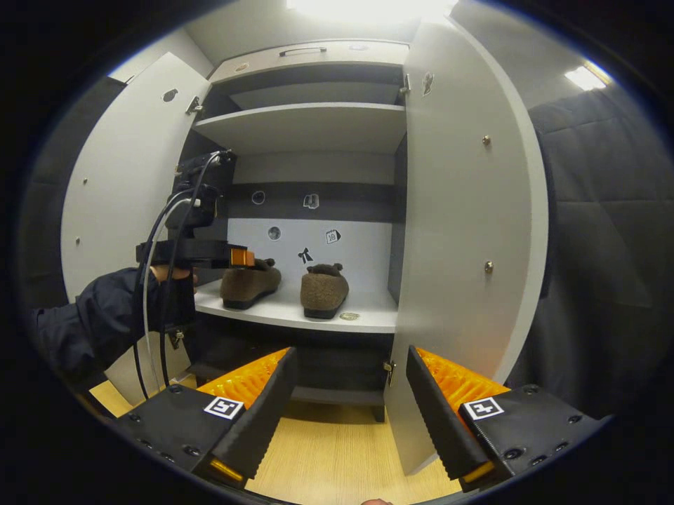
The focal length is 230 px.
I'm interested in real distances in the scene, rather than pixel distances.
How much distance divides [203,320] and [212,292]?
0.10 metres

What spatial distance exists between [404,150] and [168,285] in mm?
521

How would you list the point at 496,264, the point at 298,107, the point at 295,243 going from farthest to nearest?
1. the point at 295,243
2. the point at 298,107
3. the point at 496,264

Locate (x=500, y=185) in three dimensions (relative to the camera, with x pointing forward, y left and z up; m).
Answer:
(0.103, -0.097, 0.047)

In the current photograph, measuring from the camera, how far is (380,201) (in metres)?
0.62

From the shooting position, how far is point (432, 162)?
0.716 feet

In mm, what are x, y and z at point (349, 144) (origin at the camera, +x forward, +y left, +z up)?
(550, -28, 334)

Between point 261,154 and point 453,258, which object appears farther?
point 261,154

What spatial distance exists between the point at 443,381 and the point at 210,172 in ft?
2.23

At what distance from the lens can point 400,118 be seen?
1.242 ft

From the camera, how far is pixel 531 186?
0.08m

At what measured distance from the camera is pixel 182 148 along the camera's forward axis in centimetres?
37.7

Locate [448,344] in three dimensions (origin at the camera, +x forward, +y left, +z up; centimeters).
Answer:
(15.9, -9.3, -8.9)

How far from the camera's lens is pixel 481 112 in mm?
107

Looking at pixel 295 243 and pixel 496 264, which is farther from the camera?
pixel 295 243

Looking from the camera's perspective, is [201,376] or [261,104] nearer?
[201,376]

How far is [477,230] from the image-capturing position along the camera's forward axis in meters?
0.13

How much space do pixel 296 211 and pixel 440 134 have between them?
0.50 metres

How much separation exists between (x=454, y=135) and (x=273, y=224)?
570 millimetres

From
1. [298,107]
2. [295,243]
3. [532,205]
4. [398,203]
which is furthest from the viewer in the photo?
[295,243]

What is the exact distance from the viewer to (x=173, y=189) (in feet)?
1.25

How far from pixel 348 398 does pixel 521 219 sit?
0.45 m

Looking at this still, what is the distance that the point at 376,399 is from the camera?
35.3 cm
